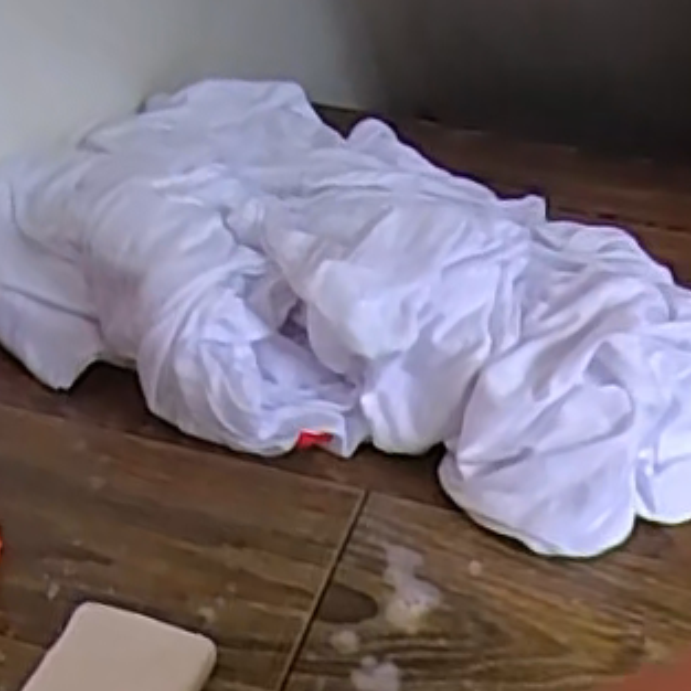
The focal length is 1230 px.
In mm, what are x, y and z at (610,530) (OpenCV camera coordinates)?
(117, 82, 549)

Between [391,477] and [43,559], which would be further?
[391,477]

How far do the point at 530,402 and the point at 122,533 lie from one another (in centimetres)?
19.0

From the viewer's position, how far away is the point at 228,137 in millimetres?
809

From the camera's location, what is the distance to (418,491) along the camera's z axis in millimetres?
582

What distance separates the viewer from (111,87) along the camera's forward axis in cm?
172.4

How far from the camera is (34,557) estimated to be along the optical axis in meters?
0.53

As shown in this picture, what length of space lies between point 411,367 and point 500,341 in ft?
0.14

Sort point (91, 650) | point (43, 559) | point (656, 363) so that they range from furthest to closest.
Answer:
1. point (656, 363)
2. point (43, 559)
3. point (91, 650)

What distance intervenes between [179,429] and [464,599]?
0.16 m

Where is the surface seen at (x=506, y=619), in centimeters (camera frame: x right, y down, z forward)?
(6.7, 11.3, 51.5)

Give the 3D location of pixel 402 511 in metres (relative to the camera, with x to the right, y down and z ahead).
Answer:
(0.026, 0.076, 0.570)

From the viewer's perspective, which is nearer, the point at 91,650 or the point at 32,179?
the point at 91,650

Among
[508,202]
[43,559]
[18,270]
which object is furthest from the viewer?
[508,202]

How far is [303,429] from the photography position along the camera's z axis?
0.59 metres

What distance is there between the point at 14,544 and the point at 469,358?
22.1 centimetres

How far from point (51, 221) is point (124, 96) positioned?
1071mm

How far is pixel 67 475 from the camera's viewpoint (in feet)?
1.88

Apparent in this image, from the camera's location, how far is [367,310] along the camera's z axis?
571 millimetres

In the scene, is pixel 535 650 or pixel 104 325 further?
pixel 104 325

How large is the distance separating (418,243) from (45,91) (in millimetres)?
1332

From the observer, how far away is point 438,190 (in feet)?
2.52

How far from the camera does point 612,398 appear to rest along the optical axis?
0.56 metres
